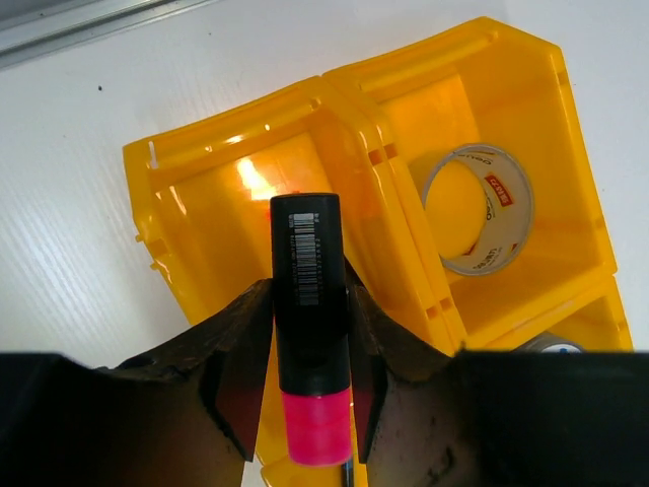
(1) Camera distance of the surface at (311,388), in cm?
Solution: 14.1 cm
(2) Which lies at the greater depth: the surface at (28,110) or the surface at (608,189)?
Solution: The surface at (608,189)
(3) how much behind the surface at (202,177) is the surface at (528,23)
In cm, please.
Solution: 5.1 cm
(4) Tell me the distance from the viewpoint to the surface at (454,289). In cm, please.
Solution: 28.1 cm
(5) Estimate the camera's range to the surface at (527,120). In cm, please.
Solution: 24.9 cm
